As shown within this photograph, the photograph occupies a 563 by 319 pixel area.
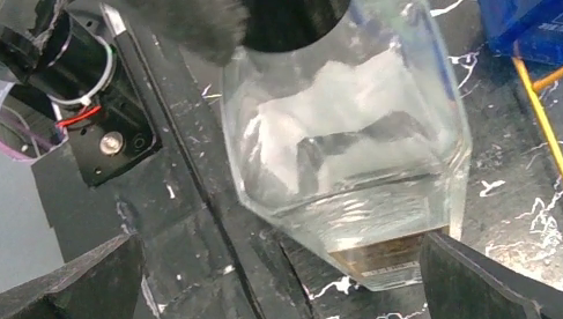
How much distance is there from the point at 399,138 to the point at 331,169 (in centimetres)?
1.7

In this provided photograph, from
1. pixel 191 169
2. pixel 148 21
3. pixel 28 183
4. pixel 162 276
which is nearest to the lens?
pixel 148 21

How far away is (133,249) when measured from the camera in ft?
0.457

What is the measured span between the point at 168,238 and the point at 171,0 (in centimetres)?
30.6

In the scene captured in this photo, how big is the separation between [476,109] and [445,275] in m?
0.226

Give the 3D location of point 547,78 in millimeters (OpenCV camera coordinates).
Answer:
(153, -47, 287)

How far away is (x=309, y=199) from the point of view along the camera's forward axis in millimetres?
121

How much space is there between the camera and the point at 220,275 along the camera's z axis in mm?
341

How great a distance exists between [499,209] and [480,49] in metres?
0.111

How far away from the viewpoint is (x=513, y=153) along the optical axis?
30.7cm

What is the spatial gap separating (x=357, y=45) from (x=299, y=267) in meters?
0.234

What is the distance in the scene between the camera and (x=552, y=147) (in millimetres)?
284

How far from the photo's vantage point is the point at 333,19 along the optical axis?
97 mm

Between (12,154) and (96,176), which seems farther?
(12,154)

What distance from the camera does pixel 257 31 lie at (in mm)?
95

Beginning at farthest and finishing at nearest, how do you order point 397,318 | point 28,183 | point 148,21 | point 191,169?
point 28,183
point 191,169
point 397,318
point 148,21

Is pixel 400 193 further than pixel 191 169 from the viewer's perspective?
No

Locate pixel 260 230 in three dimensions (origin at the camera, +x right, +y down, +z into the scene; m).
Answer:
(-0.014, 0.049, 0.344)

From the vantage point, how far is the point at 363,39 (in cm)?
11.1

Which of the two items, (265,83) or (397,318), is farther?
(397,318)

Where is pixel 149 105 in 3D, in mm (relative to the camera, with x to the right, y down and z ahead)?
(-107, -44, 412)

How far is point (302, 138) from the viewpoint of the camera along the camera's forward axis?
0.117 meters

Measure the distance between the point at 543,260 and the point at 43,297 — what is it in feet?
0.895
